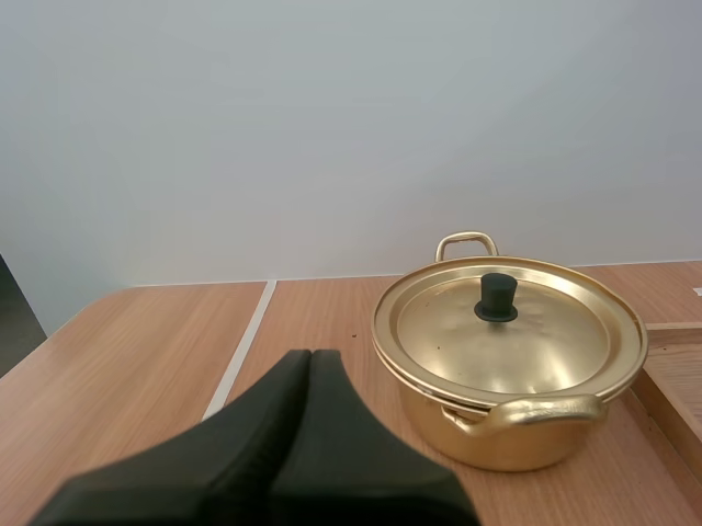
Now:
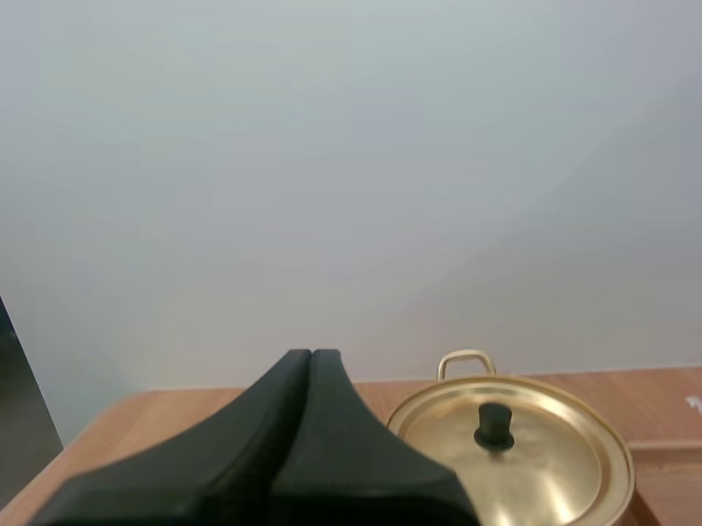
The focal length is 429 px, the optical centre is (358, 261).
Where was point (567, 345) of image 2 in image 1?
[573, 237]
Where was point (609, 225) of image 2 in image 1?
[632, 99]
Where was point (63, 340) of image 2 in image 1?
[36, 233]
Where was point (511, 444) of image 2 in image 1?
[514, 316]
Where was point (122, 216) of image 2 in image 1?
[83, 88]
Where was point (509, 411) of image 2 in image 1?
[514, 281]
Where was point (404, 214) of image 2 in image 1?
[402, 85]
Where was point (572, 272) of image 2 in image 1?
[585, 155]
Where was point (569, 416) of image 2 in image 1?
[577, 293]
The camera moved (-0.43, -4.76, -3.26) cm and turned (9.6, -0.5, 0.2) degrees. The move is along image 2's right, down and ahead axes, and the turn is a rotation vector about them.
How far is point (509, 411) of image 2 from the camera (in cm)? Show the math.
Same point in image 1: (514, 281)
Lens distortion: small
Without the rotation = (514, 281) rotated by (-9.6, 0.5, -0.2) degrees = (522, 354)
Disparity in y = 354 − 411 = -57 px
Pixels from centre = 354 − 261 = 93 px
Depth = (focal length × move down − pixels from centre × move ahead) ÷ disparity = (429 × (-4.76) − 93 × (-3.26)) ÷ (-57) = (-2042.04 − (-303.18)) ÷ (-57) = -1738.86 ÷ (-57) = 30.5 cm
